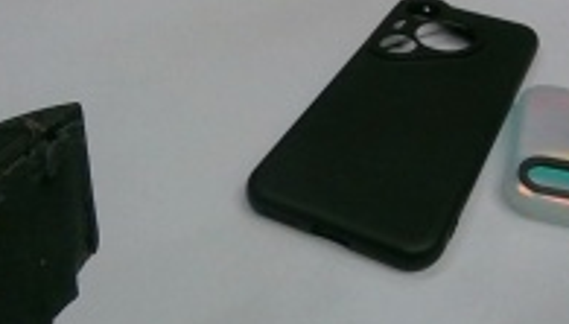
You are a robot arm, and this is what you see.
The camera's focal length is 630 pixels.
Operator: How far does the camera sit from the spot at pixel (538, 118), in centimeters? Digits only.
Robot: 25.8
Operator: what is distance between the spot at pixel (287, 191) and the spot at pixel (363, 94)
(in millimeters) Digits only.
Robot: 64
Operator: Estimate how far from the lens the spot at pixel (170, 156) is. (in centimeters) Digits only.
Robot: 26.6
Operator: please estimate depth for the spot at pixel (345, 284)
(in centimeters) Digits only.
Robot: 21.5
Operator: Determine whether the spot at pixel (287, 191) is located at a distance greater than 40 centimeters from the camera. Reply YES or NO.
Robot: NO
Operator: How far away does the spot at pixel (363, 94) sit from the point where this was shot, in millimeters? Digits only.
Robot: 272
